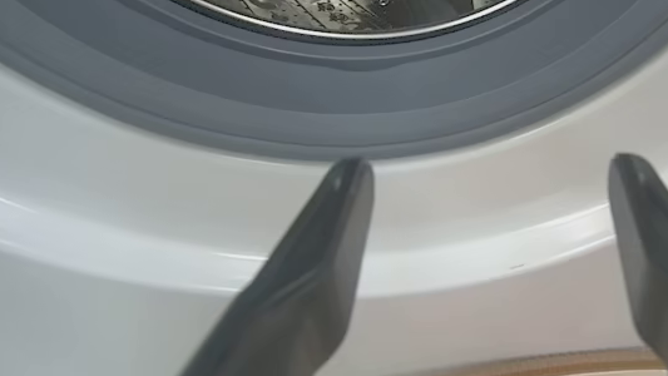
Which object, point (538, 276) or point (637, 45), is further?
point (538, 276)

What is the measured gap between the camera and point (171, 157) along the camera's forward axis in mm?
310

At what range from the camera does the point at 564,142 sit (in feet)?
0.907

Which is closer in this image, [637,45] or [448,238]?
[637,45]

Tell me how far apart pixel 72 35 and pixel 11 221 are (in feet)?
0.368

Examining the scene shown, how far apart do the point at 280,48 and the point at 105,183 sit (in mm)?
104

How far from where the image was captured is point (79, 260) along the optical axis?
1.138 ft

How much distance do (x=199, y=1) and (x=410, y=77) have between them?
4.74 inches

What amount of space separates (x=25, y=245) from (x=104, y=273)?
38mm

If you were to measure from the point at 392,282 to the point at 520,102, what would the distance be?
0.131 metres

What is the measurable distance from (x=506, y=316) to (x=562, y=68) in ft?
0.541

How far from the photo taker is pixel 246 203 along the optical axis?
326 millimetres

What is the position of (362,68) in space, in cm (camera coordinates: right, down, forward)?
(1.5, -6.2, 31.8)

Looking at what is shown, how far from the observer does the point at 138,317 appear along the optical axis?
1.259 ft

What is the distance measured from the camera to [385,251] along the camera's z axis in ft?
1.132

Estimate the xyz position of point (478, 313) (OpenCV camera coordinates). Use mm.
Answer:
(83, 73, 354)

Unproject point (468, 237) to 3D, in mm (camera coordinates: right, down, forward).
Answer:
(73, 28, 331)

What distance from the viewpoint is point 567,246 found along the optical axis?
1.027ft

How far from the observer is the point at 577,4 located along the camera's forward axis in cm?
26.0

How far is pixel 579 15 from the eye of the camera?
0.257 metres
